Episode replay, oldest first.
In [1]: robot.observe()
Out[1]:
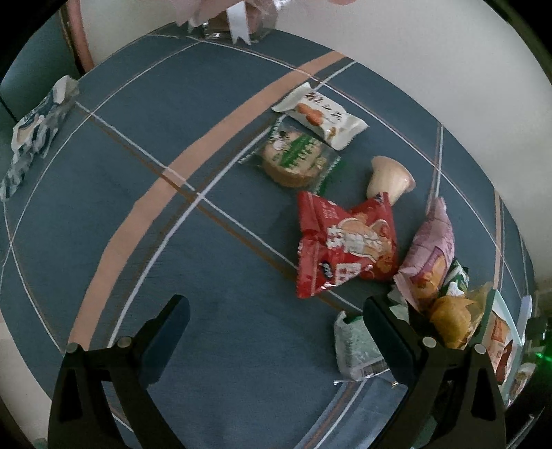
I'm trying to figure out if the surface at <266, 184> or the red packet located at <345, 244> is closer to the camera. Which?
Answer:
the red packet located at <345, 244>
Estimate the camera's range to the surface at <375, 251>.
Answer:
5.4 in
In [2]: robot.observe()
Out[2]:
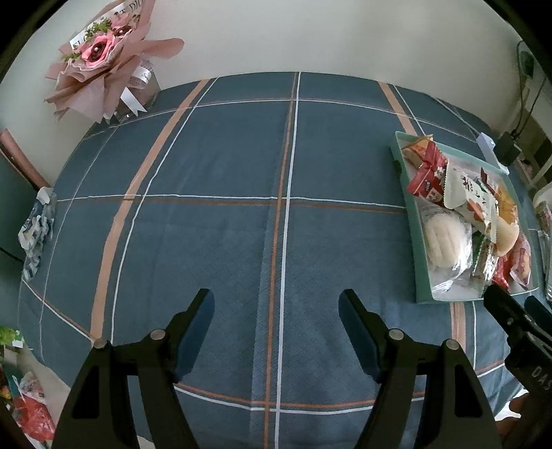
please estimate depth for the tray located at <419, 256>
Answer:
7.0 in
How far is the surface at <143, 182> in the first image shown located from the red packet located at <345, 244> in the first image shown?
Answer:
6.7 in
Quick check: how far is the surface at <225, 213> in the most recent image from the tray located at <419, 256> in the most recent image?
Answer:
8.4 in
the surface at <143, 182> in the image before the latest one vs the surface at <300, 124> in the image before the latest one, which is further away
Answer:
the surface at <300, 124> in the image before the latest one
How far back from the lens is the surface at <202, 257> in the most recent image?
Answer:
8.3 in
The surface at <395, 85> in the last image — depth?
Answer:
14.4 in
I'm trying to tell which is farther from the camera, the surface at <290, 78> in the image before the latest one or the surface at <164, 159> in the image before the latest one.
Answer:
the surface at <290, 78> in the image before the latest one
